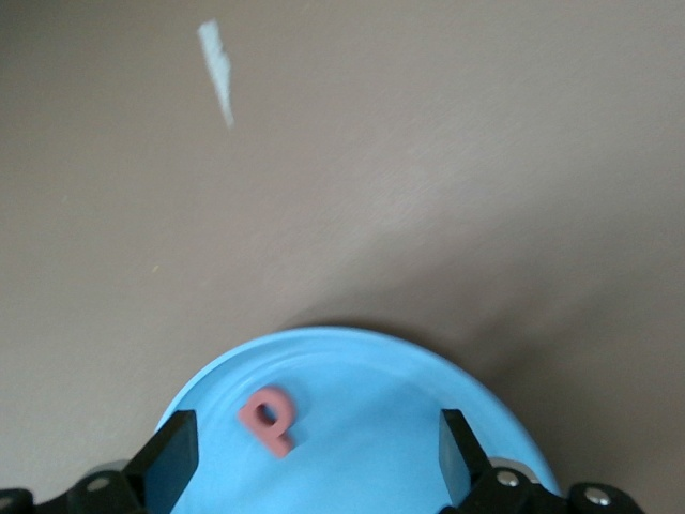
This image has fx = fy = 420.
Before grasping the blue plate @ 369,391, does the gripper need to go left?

no

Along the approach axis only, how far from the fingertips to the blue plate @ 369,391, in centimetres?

about 3.0 cm

